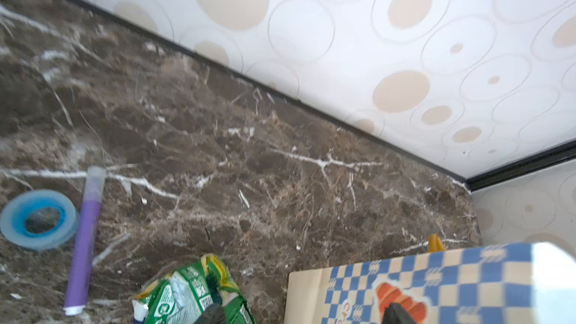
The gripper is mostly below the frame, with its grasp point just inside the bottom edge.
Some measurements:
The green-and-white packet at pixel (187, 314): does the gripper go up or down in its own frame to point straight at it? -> down
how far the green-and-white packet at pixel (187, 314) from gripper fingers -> 18.8 centimeters
